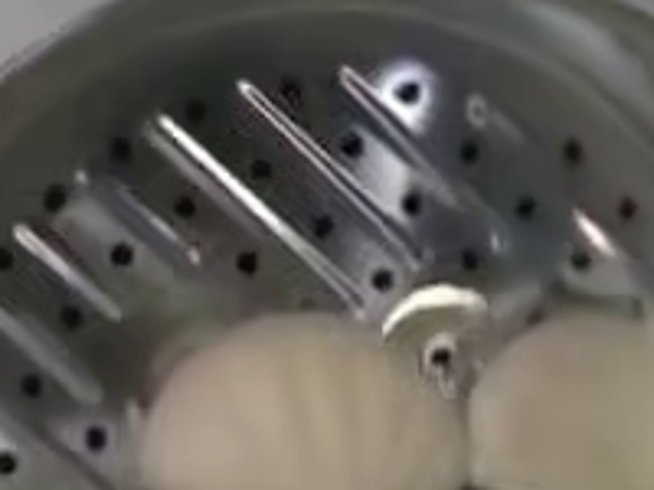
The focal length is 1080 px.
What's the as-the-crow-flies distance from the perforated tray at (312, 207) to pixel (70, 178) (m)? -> 0.071m
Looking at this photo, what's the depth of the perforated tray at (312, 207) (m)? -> 0.320m
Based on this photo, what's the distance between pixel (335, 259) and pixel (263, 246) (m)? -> 0.022m
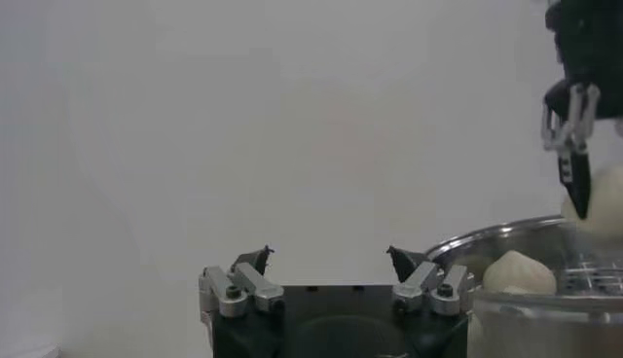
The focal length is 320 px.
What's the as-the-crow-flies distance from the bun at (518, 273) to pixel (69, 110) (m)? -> 0.781m
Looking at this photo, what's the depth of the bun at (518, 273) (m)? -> 0.364m
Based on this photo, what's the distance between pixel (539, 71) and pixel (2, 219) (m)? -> 1.124m
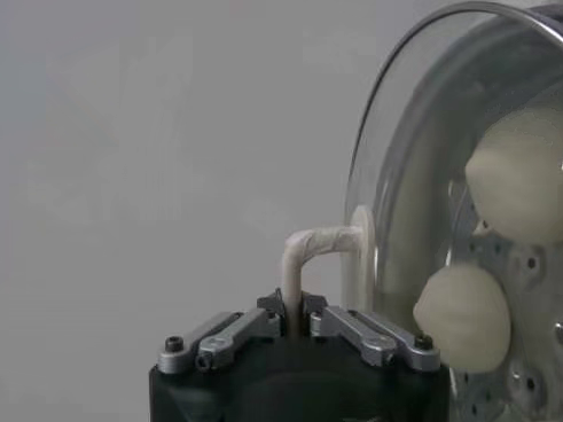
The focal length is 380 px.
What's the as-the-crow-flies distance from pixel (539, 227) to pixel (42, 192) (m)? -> 0.548m
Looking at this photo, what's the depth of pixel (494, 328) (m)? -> 0.244m
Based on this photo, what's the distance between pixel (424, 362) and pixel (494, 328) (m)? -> 0.122m
